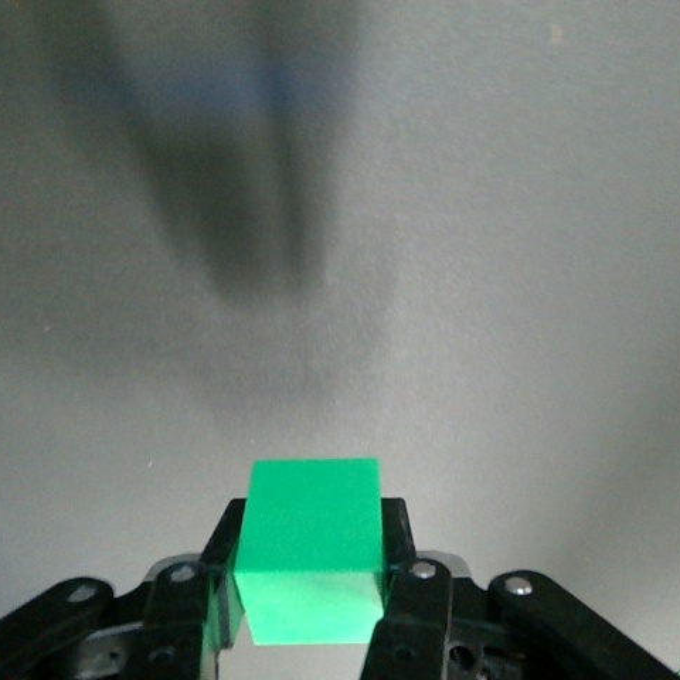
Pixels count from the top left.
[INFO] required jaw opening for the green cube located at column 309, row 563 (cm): 3.3
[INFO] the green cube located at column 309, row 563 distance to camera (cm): 12.2
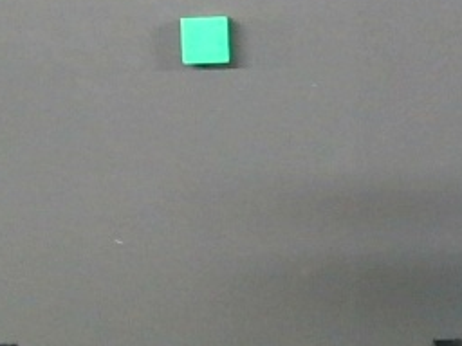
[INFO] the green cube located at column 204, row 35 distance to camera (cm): 53.5
